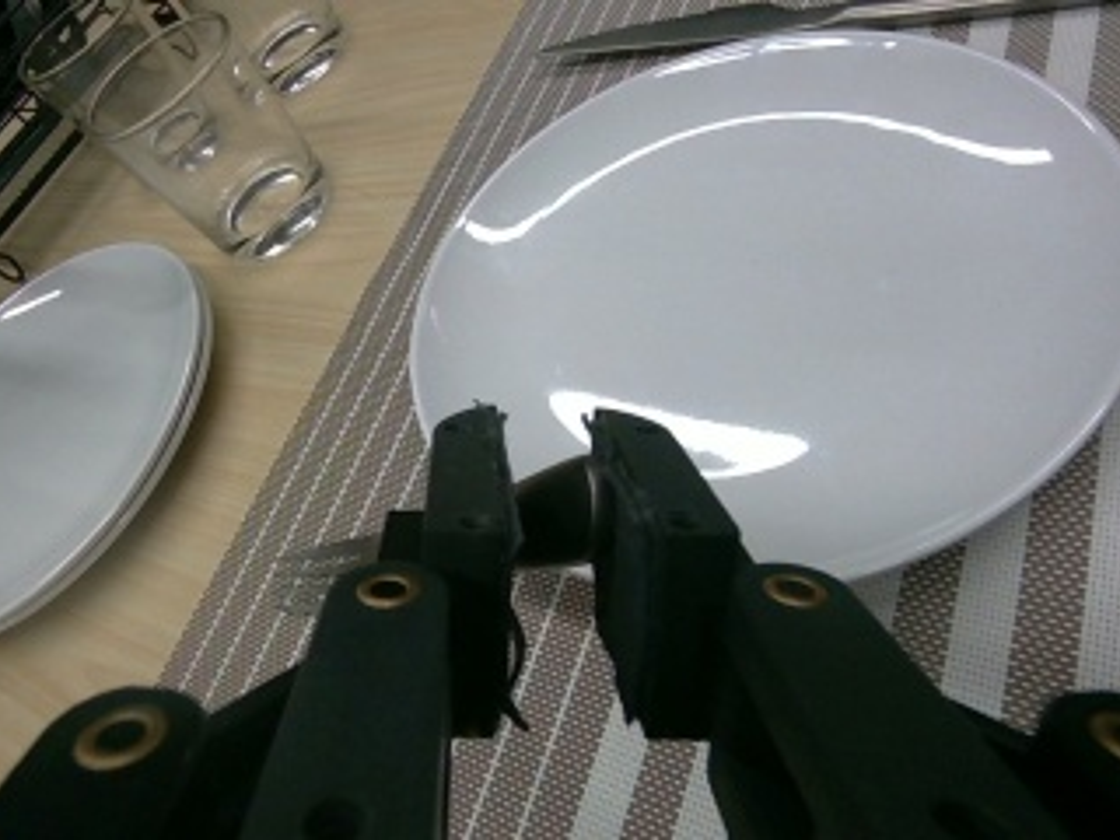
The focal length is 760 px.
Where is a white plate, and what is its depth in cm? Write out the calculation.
Location: (806, 264)
Opposite edges: (492, 175), (1118, 390)
Size in pixels = √((1118 - 492)² + (390 - 175)²) = 662 px
Physical size ≈ 20.1 cm
Distance from the camera = focal length · physical size / size in pixels = 760 · 20.1 / 662 = 23.1 cm
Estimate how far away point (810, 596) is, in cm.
7.2
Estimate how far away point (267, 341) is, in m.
0.33
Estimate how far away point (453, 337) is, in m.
0.26
